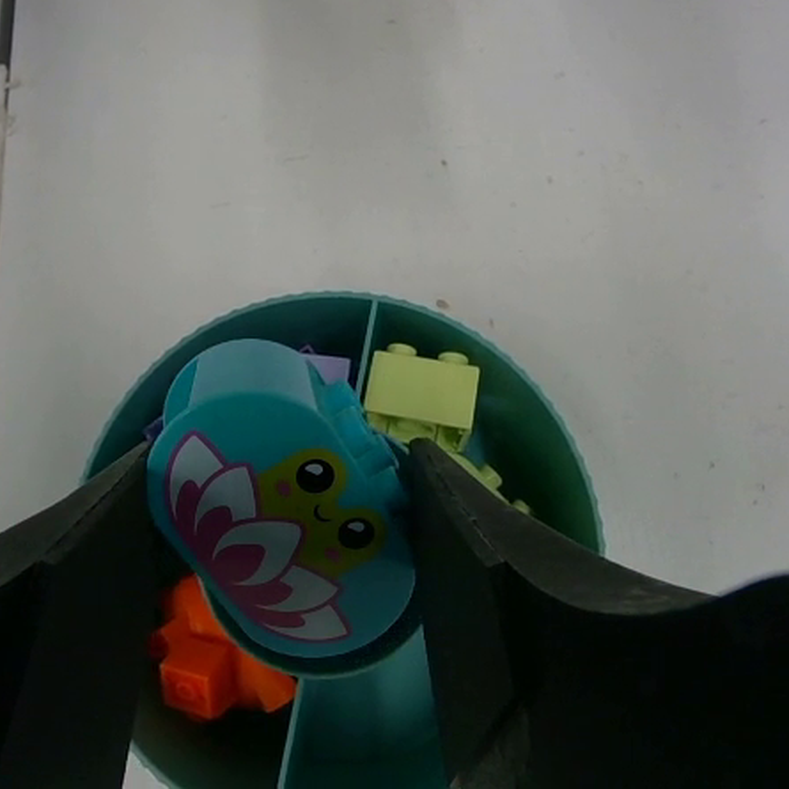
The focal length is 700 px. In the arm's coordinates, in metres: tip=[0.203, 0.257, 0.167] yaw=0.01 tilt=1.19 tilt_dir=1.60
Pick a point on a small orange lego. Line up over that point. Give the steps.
Small orange lego: pixel (210, 678)
Where the gripper would land: (289, 458)
Error right in the picture ≈ -0.029 m
Error up in the picture ≈ -0.050 m
Picture right, in the arm's axes = (cos(yaw), sin(yaw)) = (cos(0.01), sin(0.01)) = (1.000, 0.010)
Picture up, in the arm's axes = (-sin(yaw), cos(yaw)) = (-0.010, 1.000)
Move = error right × picture right + error up × picture up = -0.029 × (1.000, 0.010) + (-0.050) × (-0.010, 1.000) = (-0.029, -0.050) m
Target = tip + move = (0.203, 0.257) + (-0.029, -0.050) = (0.174, 0.207) m
Distance to move = √((-0.029)² + (-0.050)²) = 0.058 m
Lined up before the move (within 0.02 m)? 0.058 ≥ 0.02, so no
